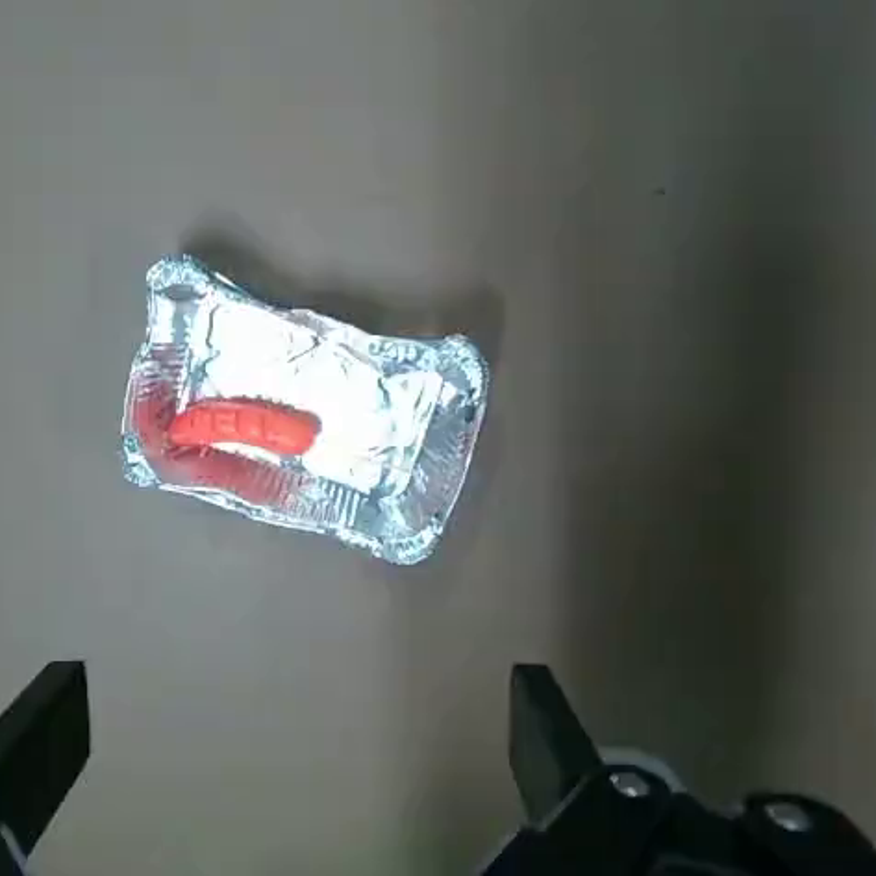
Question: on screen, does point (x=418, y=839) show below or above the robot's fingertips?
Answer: In the frame, point (x=418, y=839) is below the robot's fingertips.

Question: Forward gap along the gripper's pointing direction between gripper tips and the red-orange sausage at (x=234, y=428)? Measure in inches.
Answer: 13.5 in from the fingertips.

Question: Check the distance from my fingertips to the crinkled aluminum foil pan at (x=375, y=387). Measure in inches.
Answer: roughly 12.9 in

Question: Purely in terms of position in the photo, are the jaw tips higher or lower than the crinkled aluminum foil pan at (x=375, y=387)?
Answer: The jaw tips are lower in the photo.

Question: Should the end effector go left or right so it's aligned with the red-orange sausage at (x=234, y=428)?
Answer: left

